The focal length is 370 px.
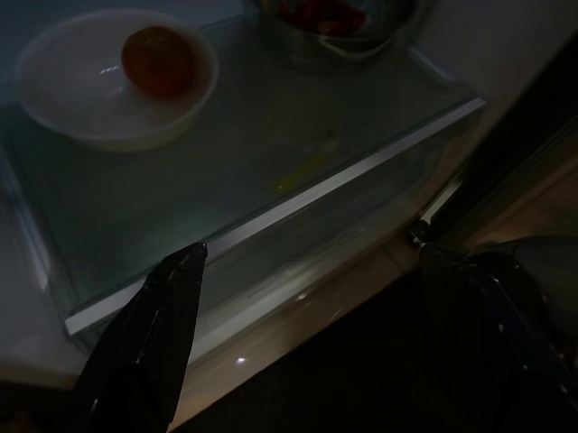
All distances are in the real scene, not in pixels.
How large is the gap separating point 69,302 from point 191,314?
0.198 metres

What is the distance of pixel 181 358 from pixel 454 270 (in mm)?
66

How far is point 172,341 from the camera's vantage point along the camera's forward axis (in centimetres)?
7.6

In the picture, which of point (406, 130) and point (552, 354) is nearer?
point (552, 354)

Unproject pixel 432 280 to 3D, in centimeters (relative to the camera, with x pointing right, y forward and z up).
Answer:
(3.8, 9.8, -1.8)

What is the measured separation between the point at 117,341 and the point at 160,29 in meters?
0.299

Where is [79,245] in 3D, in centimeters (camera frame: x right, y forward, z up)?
(-15.2, 26.3, -2.3)

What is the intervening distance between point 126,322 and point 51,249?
23.0cm

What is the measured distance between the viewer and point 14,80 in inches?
10.14

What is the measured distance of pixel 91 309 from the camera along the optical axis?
22.5cm

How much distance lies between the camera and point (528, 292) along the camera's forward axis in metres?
0.296

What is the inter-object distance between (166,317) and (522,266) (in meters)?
0.313

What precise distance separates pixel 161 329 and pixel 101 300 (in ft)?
0.615

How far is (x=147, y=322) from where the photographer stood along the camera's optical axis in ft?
0.229

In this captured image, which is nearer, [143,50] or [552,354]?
[552,354]

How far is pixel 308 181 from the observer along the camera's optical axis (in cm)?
32.0

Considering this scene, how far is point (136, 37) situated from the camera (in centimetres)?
29.1

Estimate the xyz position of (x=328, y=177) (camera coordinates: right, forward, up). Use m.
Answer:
(0.032, 0.311, 0.031)

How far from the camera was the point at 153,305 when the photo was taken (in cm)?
7.3

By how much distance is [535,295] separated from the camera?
297 mm
